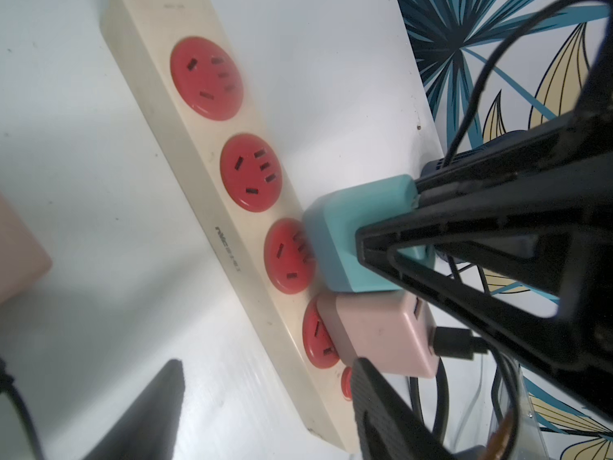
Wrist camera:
gripper axis vs the power strip seen at column 165, row 36: inside 0.05 m? No
what correction lines the end effector up with the teal charger seen at column 350, row 208? horizontal and vertical
No need to be exact. The end effector points straight at the teal charger seen at column 350, row 208 after shifting 0.03 m right and 0.04 m up.
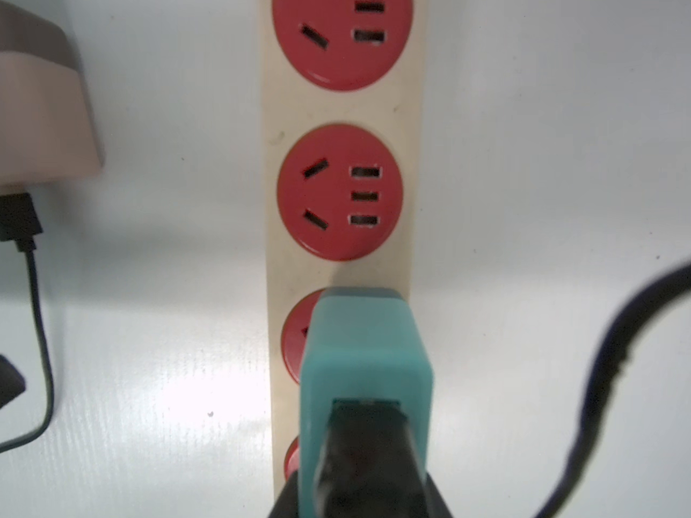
gripper axis vs the power strip seen at column 304, row 107: inside 0.037 m? No
